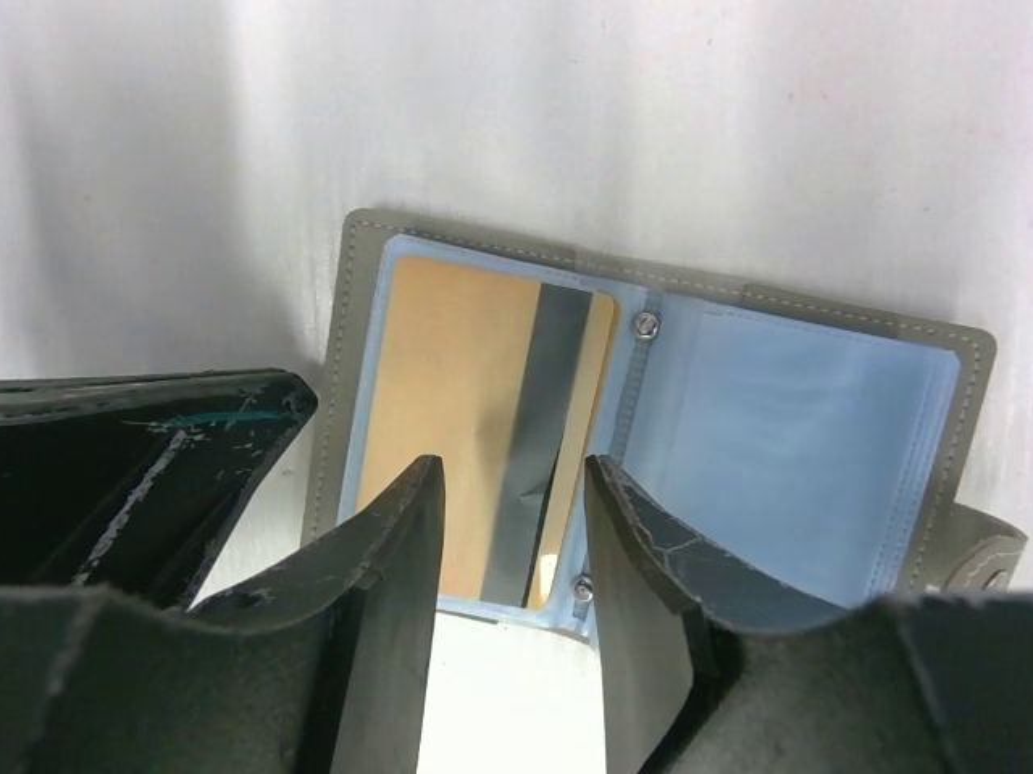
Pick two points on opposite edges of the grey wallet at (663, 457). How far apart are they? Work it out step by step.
Physical size ≈ 18.0 cm
Opposite edges: (324, 393), (1004, 522)
Size in pixels = √((1004 − 324)² + (522 − 393)²) = 692 px
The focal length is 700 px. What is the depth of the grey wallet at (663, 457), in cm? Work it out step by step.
Distance from the camera = focal length × physical size ÷ size in pixels = 700 × 18.0 ÷ 692 = 18.2 cm
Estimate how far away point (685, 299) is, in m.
0.169
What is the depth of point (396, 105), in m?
0.175
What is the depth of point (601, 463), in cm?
13.7
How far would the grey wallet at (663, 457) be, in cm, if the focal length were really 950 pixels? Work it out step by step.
Distance from the camera = focal length × physical size ÷ size in pixels = 950 × 18.0 ÷ 692 = 24.7 cm
